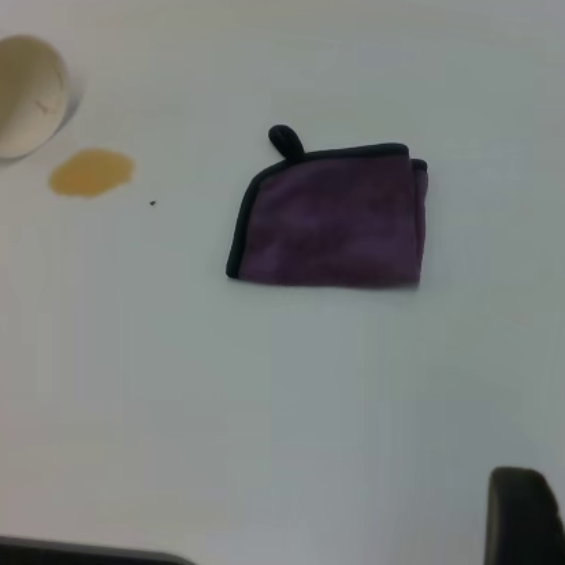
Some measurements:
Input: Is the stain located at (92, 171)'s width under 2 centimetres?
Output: no
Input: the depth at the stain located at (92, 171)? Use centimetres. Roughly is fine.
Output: 61
